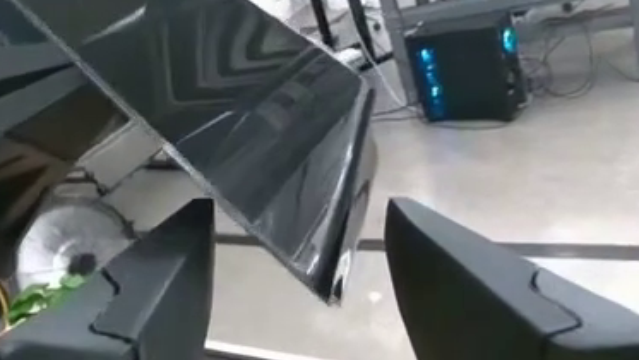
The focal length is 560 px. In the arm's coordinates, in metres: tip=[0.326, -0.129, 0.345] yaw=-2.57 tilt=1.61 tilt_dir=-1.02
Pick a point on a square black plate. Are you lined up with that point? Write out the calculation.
Square black plate: pixel (211, 98)
Spot straight below the gripper: (309, 217)
Error right in the picture ≈ -0.008 m
Error up in the picture ≈ -0.001 m
Picture right, in the arm's axes = (cos(yaw), sin(yaw)) = (cos(-2.57), sin(-2.57)) = (-0.841, -0.541)
Picture up, in the arm's axes = (-sin(yaw), cos(yaw)) = (0.541, -0.841)
Move = error right * picture right + error up * picture up = -0.008 * (-0.841, -0.541) + (-0.001) * (0.541, -0.841) = (0.006, 0.005) m
New position = tip + move = (0.326, -0.129) + (0.006, 0.005) = (0.332, -0.124) m
Distance to move = sqrt(0.006^2 + 0.005^2) = 0.008 m
Lined up (within 0.02 m)? 0.008 < 0.02, so yes
